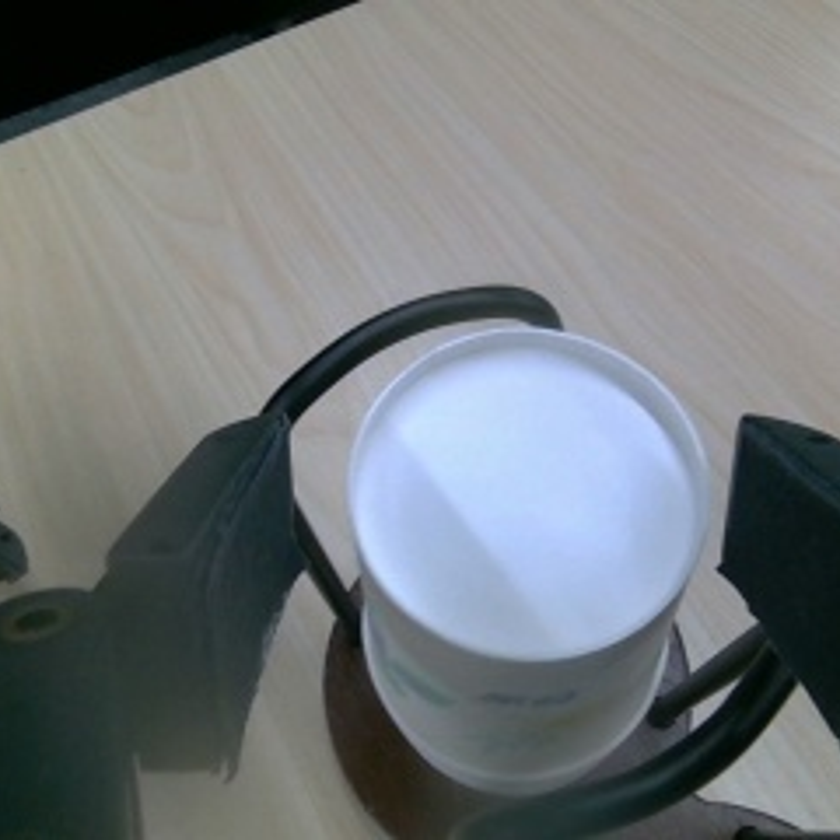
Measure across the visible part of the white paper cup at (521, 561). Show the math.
Real size ≈ 4.8 cm
Endpoints: (362, 561), (694, 561)
Size in the image = 694 - 362 = 332 px
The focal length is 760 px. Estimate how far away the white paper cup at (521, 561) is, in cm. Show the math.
Distance from the camera = focal length × real size / size in the image = 760 × 4.8 / 332 = 11.0 cm
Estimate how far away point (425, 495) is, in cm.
11.8
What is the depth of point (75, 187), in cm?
35.4
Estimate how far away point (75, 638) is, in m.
0.062
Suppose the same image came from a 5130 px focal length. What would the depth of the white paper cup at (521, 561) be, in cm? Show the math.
Distance from the camera = focal length × real size / size in the image = 5130 × 4.8 / 332 = 74.2 cm
